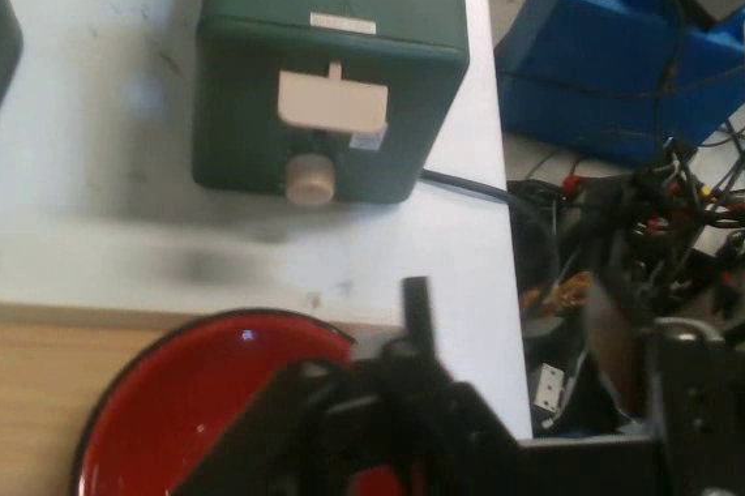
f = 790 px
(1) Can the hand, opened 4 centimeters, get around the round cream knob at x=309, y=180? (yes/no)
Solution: Yes
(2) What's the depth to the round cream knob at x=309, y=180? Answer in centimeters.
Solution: 43.1
